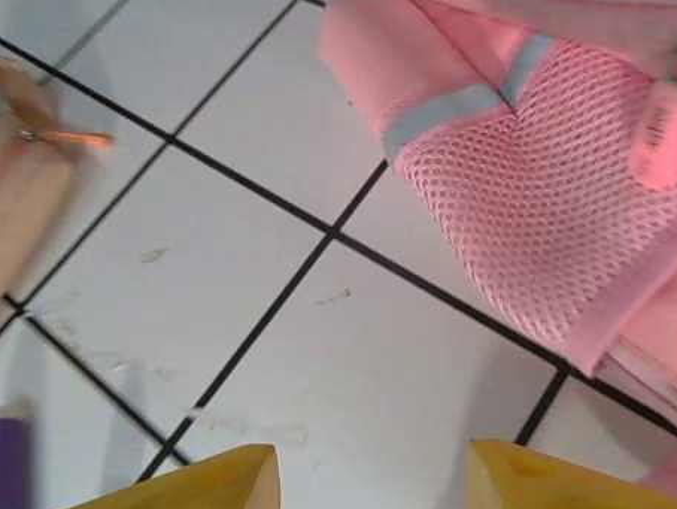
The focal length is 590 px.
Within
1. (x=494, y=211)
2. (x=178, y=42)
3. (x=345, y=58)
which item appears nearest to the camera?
(x=494, y=211)

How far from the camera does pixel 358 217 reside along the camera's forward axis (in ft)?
0.767

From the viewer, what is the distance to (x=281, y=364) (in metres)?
0.215

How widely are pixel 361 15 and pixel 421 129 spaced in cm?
5.5

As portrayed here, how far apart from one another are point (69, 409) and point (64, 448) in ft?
0.048

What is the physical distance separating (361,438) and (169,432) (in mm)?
71

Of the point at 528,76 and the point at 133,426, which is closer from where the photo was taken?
the point at 528,76

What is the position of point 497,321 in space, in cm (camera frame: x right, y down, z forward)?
(5.5, 2.3, 20.1)

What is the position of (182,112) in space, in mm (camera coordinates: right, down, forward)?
(-74, -68, 284)

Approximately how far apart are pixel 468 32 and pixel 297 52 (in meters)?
0.105

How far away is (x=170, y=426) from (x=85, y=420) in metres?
0.036

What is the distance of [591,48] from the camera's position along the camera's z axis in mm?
169

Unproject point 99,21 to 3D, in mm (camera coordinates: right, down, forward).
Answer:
(-134, -131, 333)

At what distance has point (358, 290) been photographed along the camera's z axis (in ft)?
0.721

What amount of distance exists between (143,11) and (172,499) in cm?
31.5

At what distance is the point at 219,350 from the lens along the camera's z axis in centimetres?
22.4

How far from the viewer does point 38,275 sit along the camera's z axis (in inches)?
10.31

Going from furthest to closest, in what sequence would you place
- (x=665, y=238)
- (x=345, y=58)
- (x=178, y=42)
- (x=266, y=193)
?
(x=178, y=42), (x=266, y=193), (x=345, y=58), (x=665, y=238)

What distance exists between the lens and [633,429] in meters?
0.176

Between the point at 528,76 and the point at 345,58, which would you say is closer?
the point at 528,76

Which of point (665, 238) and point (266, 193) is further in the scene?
point (266, 193)

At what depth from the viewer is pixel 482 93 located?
0.190 meters

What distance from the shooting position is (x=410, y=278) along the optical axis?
21.7 centimetres
